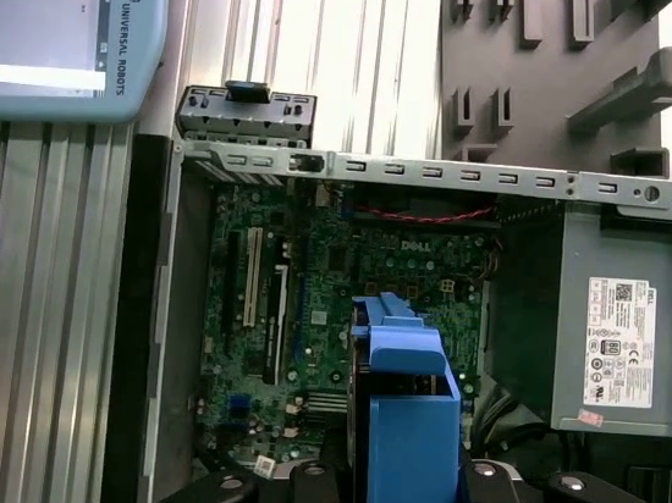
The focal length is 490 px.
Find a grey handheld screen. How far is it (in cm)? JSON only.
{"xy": [62, 25], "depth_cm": 41.5}
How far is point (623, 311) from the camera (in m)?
0.293
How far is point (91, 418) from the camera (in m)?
0.437
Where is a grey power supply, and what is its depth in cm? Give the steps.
Location: (618, 325)
Edge pixels: (581, 428), (595, 205)
Size in pixels = sqrt((595 - 581)^2 + (428 - 205)^2) = 223 px
Physical size ≈ 13.5 cm
Depth = focal length * physical size / size in pixels = 490 * 13.5 / 223 = 29.7 cm
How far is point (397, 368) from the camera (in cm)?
11.1
